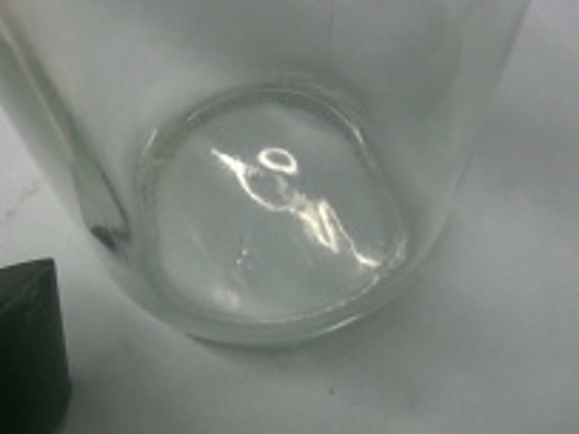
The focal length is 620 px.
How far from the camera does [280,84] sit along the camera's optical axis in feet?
0.424

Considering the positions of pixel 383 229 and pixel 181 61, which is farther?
pixel 181 61

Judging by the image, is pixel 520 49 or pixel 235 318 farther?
pixel 520 49

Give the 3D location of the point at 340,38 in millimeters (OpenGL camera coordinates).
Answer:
(11, 39, -136)

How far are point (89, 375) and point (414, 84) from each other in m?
0.084

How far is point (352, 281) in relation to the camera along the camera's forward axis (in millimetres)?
107

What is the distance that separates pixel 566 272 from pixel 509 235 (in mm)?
12

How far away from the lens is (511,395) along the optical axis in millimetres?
97

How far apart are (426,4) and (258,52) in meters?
0.041

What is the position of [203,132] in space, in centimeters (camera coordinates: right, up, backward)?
(-1.7, 1.6, -12.3)

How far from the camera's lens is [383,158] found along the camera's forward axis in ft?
0.393

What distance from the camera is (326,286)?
0.106 meters

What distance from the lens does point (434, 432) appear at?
9.4 cm

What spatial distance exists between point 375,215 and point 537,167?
0.113 ft

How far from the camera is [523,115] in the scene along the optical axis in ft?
0.412

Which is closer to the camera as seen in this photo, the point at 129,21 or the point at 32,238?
the point at 32,238

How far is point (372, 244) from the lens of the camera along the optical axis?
4.34 inches

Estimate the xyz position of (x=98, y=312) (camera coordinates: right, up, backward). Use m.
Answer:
(-0.032, -0.016, -0.104)

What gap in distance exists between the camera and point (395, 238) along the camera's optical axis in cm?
11.1

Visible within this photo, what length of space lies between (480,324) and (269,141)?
0.052 m

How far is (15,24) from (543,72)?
0.115m
